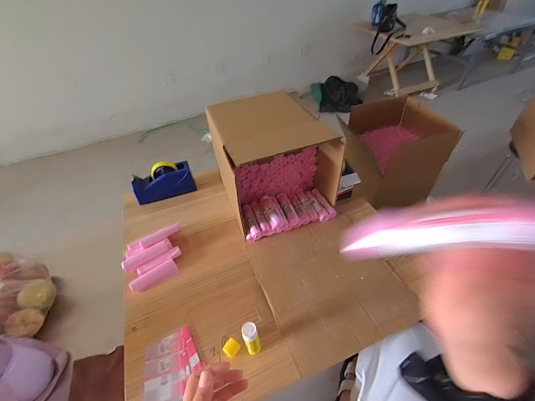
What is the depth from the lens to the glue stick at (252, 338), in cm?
54.9
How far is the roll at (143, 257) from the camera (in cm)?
73.4
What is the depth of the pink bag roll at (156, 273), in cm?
71.3
